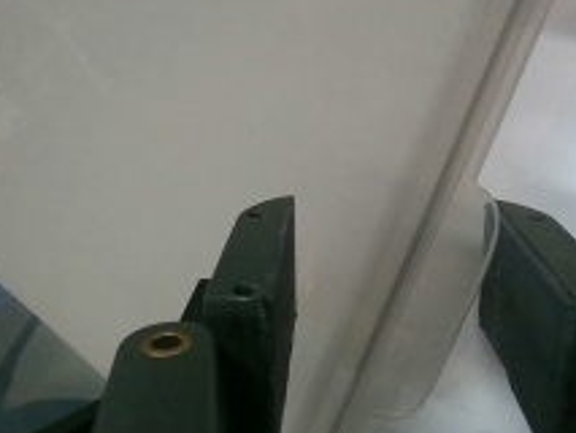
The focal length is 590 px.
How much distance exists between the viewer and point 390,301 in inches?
4.63

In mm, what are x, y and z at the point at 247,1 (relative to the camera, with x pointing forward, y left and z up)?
(166, 11, 61)

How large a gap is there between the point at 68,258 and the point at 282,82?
0.072 meters

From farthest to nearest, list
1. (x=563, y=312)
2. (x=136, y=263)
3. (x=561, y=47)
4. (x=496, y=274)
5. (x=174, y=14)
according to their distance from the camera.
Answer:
(x=174, y=14) → (x=136, y=263) → (x=561, y=47) → (x=496, y=274) → (x=563, y=312)

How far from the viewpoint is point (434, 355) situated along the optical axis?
0.364 feet

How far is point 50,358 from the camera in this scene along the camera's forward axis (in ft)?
0.447

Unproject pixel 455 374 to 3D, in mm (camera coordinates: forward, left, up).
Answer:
(108, -32, -30)

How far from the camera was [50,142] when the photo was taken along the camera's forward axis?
0.183 metres

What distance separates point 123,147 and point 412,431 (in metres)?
0.109

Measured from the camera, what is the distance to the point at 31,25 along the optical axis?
20.8 centimetres

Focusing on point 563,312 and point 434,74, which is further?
point 434,74

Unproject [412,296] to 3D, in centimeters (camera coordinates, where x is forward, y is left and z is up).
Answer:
(11.6, -2.5, -1.6)

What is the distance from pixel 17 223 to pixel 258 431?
0.420 feet

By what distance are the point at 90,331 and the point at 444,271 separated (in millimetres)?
82

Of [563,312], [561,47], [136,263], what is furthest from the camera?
[136,263]

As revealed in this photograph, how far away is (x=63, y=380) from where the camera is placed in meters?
0.130

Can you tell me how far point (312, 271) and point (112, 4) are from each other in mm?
120

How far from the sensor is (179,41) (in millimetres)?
173

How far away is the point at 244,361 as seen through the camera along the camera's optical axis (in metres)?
0.069

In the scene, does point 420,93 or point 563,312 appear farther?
point 420,93

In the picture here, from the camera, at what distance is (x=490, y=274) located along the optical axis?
0.093 m

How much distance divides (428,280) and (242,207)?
0.154ft

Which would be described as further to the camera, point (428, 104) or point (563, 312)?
point (428, 104)
